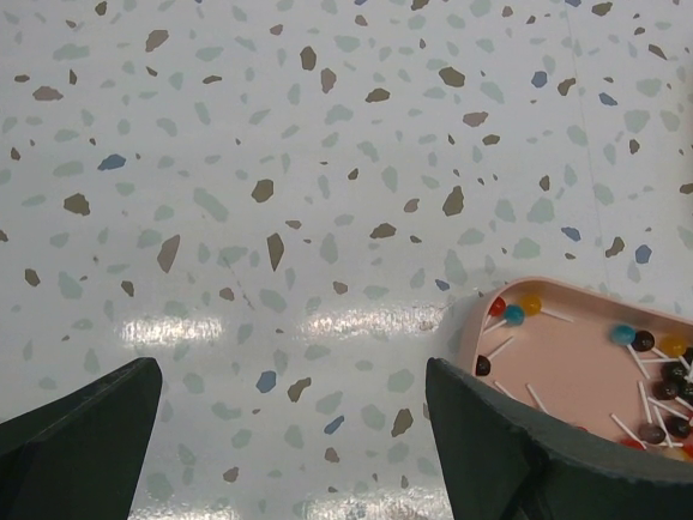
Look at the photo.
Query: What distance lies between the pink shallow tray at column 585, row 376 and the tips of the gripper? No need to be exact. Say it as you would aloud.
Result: twenty-seven centimetres
